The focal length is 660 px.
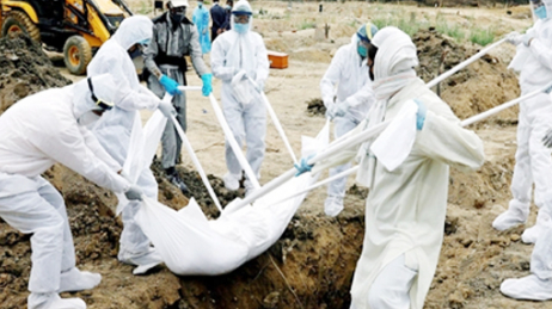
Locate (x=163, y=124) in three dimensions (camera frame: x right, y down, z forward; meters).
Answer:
(-0.85, -0.23, 5.10)

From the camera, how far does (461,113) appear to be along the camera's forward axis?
10.5m

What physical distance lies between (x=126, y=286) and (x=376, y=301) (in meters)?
2.27

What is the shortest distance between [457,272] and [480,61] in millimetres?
8257

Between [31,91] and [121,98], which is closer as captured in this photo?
[121,98]

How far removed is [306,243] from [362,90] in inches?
56.8

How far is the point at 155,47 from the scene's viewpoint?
6577 mm

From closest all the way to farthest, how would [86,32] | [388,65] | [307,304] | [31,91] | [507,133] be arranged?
[388,65] < [307,304] < [31,91] < [507,133] < [86,32]

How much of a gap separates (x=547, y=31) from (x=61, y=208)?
413cm

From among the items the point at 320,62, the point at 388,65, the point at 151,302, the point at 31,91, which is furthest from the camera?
the point at 320,62

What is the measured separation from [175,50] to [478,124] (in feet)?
18.8

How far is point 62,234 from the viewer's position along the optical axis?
162 inches

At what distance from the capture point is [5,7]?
46.7ft

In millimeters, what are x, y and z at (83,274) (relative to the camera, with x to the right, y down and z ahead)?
(-1293, 812, 4555)

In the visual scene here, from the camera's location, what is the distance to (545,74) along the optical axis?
5.37 meters

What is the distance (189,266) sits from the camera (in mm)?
4599

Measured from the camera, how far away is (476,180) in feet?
23.4

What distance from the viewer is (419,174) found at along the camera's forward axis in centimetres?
307

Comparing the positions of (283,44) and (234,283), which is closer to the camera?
(234,283)

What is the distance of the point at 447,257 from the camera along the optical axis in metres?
5.46

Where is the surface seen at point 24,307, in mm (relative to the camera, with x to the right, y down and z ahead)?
(-1566, 956, 4257)

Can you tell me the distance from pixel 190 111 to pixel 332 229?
5.44m

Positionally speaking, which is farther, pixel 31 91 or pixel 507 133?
pixel 507 133
